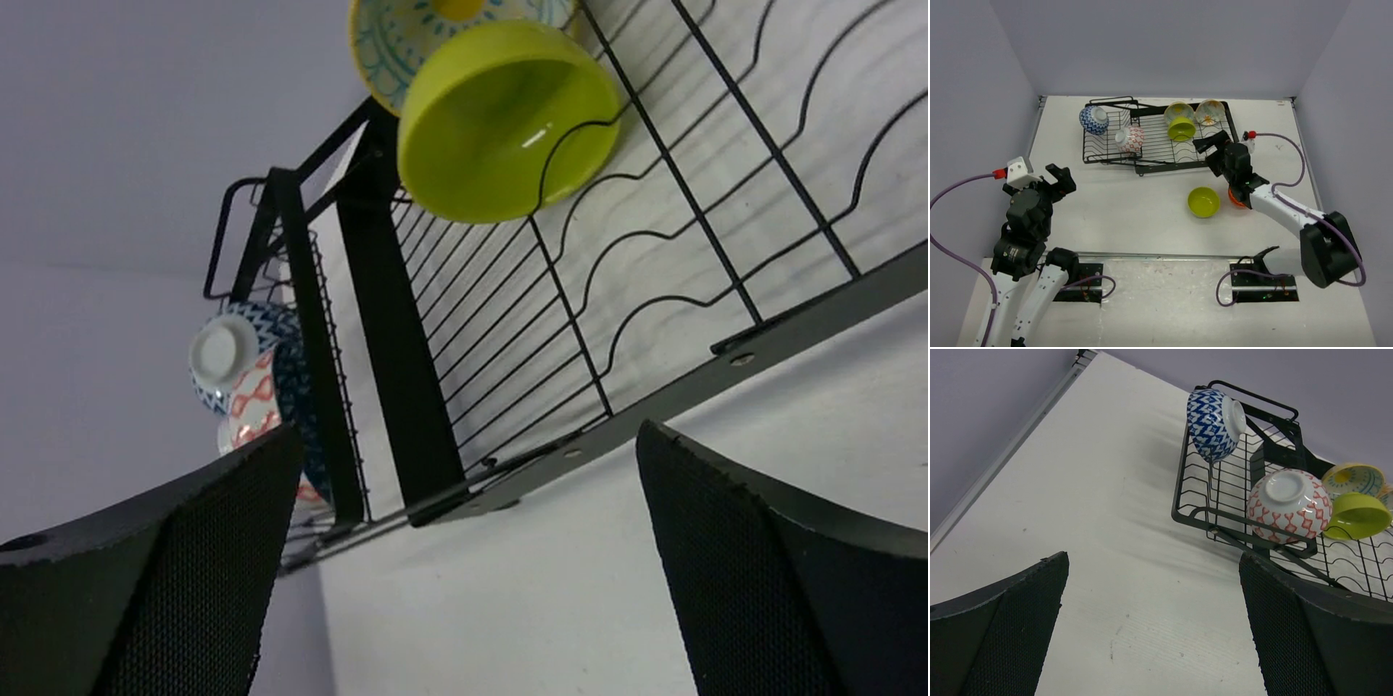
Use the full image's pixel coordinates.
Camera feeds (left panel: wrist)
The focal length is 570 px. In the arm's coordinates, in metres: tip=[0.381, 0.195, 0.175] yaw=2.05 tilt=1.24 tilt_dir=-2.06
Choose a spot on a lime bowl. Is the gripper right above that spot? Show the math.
Lime bowl: at (502, 124)
Going straight down, the gripper lands at: (792, 406)
Gap right in the image ≈ -0.117 m
Gap up in the image ≈ 0.144 m
Image right, in the arm's axes = (cos(yaw), sin(yaw)) = (cos(2.05), sin(2.05)) = (-0.461, 0.887)
Image up, in the arm's axes = (-sin(yaw), cos(yaw)) = (-0.887, -0.461)
Move = gap right * image right + gap up * image up = -0.117 * (-0.461, 0.887) + 0.144 * (-0.887, -0.461) = (-0.074, -0.170) m
Target = tip + move = (0.381, 0.195) + (-0.074, -0.170) = (0.307, 0.025) m
Distance to move = sqrt((-0.074)^2 + (-0.170)^2) = 0.185 m
Lined up (within 0.02 m)? 0.185 >= 0.02, so no
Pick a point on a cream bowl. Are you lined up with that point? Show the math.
Cream bowl: at (420, 32)
Going straight down, the gripper lands at: (792, 406)
Gap right in the image ≈ -0.172 m
Gap up in the image ≈ 0.214 m
Image right, in the arm's axes = (cos(yaw), sin(yaw)) = (cos(2.05), sin(2.05)) = (-0.461, 0.887)
Image up, in the arm's axes = (-sin(yaw), cos(yaw)) = (-0.887, -0.461)
Move = gap right * image right + gap up * image up = -0.172 * (-0.461, 0.887) + 0.214 * (-0.887, -0.461) = (-0.111, -0.251) m
Target = tip + move = (0.381, 0.195) + (-0.111, -0.251) = (0.270, -0.056) m
Distance to move = sqrt((-0.111)^2 + (-0.251)^2) = 0.274 m
Lined up (within 0.02 m)? 0.274 >= 0.02, so no
